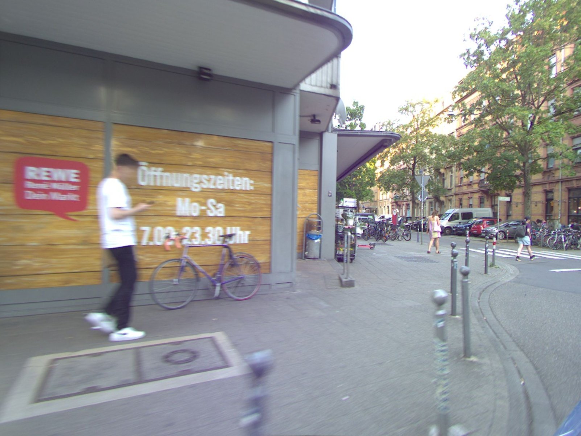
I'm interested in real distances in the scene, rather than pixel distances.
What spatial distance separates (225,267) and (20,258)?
8.42 feet

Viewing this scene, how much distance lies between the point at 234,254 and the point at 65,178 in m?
2.46

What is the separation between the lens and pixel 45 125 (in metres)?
4.75

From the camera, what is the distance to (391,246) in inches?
631

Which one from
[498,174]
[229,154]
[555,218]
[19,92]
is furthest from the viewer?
[498,174]

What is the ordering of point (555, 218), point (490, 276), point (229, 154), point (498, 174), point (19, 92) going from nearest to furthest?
point (19, 92), point (229, 154), point (490, 276), point (555, 218), point (498, 174)

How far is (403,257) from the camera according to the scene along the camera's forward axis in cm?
1156

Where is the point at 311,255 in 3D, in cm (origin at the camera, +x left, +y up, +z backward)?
(-56, -93, -936)

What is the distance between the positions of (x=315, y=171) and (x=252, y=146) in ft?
13.3

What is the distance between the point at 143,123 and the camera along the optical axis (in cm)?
523

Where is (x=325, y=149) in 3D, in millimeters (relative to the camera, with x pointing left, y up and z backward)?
(-971, 1798, -9719)

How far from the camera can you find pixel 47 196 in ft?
15.8

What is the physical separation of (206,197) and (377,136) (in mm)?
6374

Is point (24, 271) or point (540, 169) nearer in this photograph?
point (24, 271)

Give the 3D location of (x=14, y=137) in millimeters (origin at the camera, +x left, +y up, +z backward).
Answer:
(3411, 959, -4638)

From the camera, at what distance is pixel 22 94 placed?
465 centimetres

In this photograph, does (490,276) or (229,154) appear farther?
(490,276)

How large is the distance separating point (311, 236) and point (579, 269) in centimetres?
774

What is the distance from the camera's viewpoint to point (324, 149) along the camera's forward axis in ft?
31.8

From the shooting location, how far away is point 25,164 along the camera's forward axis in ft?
15.4

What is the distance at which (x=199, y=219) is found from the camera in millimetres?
5625

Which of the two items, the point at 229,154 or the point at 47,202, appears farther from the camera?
the point at 229,154

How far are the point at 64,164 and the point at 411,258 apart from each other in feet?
31.2
